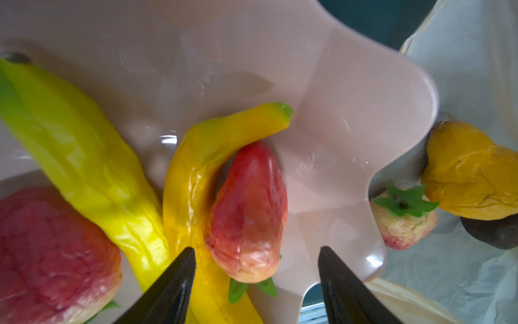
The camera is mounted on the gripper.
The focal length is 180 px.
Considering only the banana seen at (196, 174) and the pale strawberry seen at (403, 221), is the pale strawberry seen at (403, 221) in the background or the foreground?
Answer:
the background
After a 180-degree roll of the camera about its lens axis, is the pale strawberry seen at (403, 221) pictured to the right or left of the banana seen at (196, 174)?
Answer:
left
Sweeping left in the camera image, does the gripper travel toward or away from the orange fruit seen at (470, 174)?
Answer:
away from
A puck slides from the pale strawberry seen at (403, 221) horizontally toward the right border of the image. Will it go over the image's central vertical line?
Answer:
no
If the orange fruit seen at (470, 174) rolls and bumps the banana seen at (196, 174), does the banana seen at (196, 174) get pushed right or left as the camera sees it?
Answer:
left
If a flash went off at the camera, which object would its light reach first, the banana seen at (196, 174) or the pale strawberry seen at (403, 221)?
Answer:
the banana
